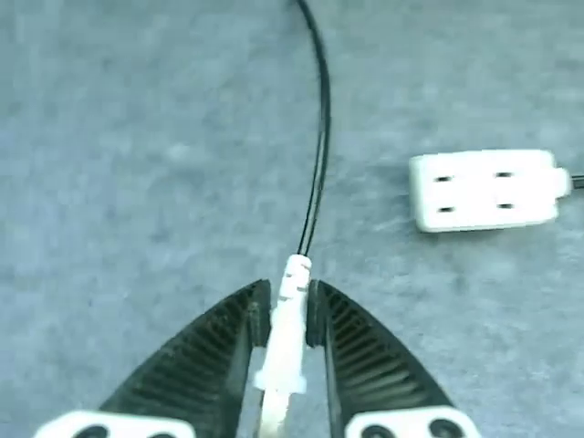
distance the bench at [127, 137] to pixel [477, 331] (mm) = 187
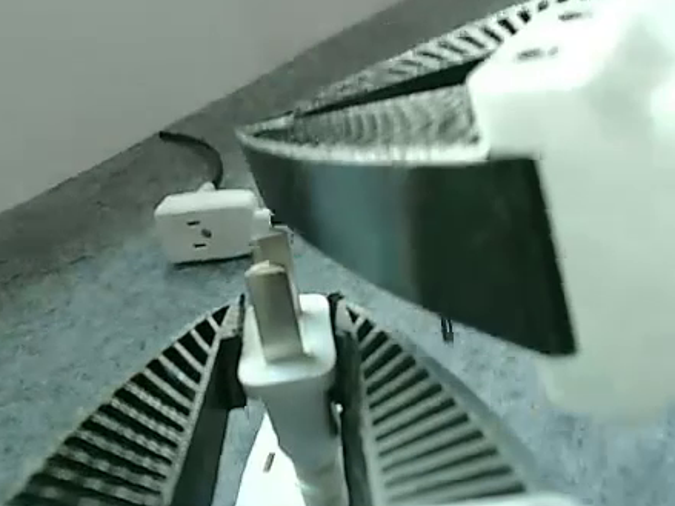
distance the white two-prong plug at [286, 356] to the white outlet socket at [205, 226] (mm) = 242
